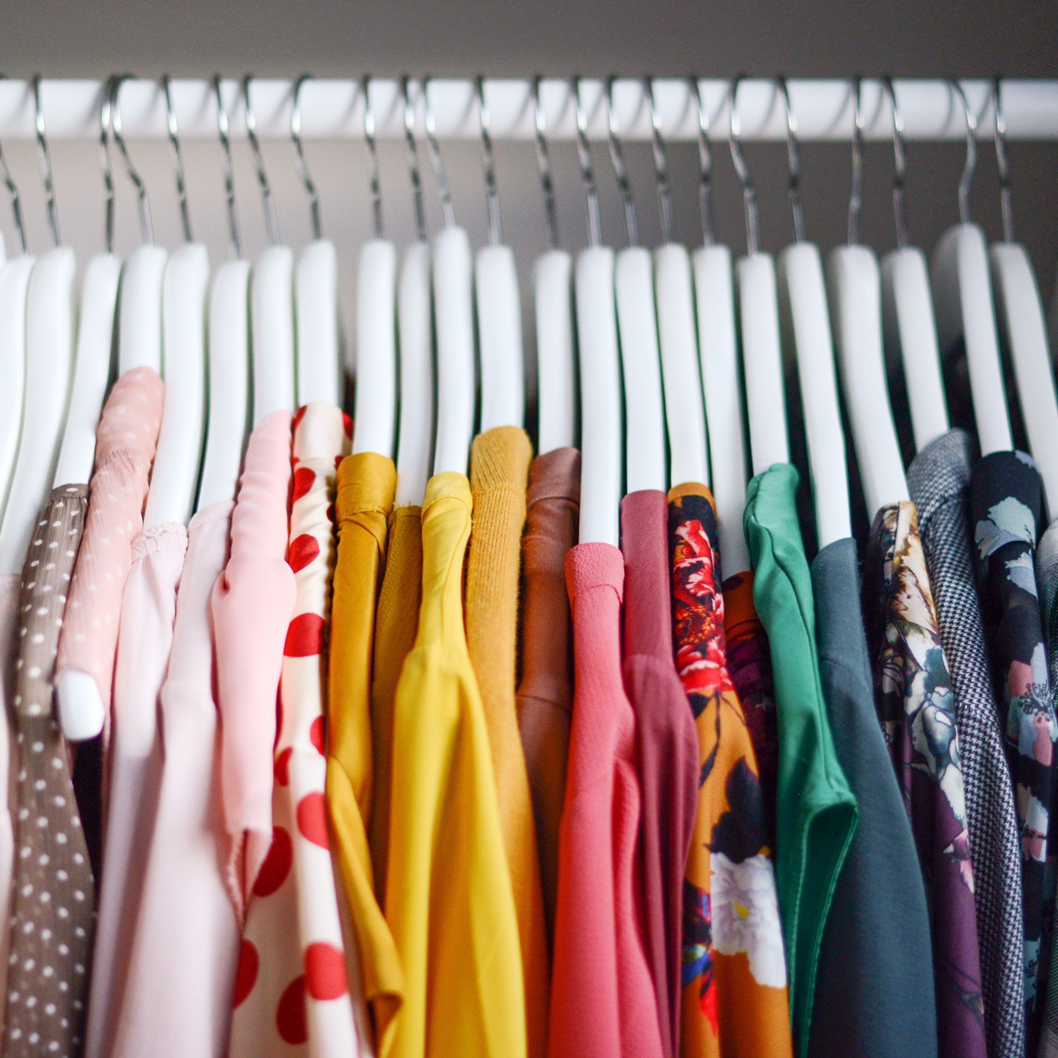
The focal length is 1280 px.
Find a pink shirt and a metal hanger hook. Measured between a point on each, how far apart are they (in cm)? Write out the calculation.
Pink shirt: pixel (254, 645), depth ≈ 39.6 cm
Metal hanger hook: pixel (227, 164), depth ≈ 52.0 cm
Gap across the image ≈ 18.6 cm
Depth gap = 52.0 - 39.6 = 12.4 cm
Distance = √(gap across the image² + depth gap²) = √(18.6² + 12.4²) = 22.4 cm
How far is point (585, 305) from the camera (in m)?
0.49
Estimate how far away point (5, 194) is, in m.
0.68
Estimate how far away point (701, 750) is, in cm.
38.4
